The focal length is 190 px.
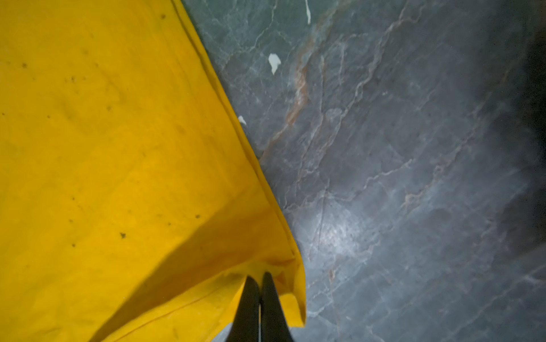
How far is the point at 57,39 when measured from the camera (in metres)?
0.122

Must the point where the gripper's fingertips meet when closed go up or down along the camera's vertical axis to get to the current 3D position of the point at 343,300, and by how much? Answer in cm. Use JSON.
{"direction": "down", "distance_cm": 3.4}

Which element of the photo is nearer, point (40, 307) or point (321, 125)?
point (321, 125)

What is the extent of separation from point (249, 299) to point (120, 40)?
157 millimetres

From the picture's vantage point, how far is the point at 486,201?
0.121 meters

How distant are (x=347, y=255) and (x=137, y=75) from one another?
17.6 centimetres

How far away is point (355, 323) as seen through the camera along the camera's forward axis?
0.443 ft

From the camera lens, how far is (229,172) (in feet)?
0.415

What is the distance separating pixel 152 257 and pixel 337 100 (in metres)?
0.159

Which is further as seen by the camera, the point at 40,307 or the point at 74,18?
the point at 40,307

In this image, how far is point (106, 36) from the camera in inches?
4.75

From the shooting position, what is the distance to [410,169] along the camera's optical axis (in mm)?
121

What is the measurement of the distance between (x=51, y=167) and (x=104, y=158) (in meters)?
0.039

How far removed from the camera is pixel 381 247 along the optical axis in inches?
5.04

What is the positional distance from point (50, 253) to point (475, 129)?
11.67 inches

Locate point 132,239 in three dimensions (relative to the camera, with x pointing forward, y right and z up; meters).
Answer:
(0.134, -0.093, -0.045)

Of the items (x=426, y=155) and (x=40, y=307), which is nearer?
(x=426, y=155)

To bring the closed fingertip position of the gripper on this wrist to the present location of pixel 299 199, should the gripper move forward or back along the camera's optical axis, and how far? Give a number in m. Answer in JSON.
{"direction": "forward", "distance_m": 0.032}

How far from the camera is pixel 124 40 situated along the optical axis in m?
0.120

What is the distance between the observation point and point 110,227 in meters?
0.134

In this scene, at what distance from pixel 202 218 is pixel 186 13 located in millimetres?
121

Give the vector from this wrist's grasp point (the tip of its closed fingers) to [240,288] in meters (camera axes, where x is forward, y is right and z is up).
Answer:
(0.032, -0.017, -0.022)

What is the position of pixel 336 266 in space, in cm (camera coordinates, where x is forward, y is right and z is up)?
(13.1, 4.9, -6.1)

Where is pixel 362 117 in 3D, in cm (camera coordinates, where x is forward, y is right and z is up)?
(11.9, 6.0, 3.1)

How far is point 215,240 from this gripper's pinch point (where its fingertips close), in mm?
51
